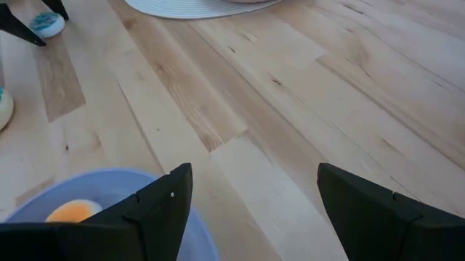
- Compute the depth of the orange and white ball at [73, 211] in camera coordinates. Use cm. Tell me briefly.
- About 18.5 centimeters from the camera.
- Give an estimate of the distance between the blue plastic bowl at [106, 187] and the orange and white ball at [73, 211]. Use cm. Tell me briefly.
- Roughly 2.8 centimeters in a straight line.
